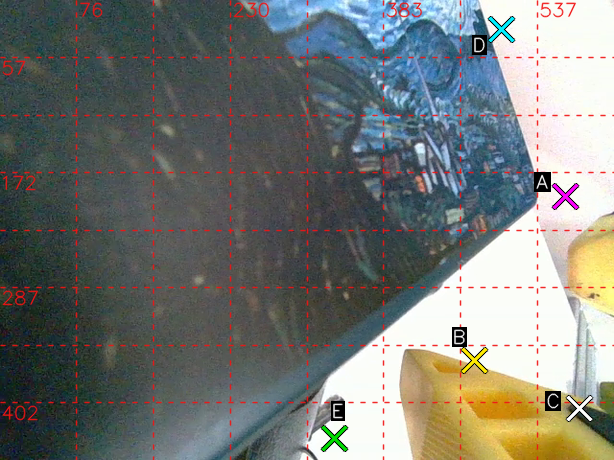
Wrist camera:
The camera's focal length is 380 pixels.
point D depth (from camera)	455 mm.
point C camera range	63 mm.
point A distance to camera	480 mm.
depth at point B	229 mm.
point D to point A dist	225 mm.
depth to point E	132 mm.
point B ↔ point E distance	134 mm.
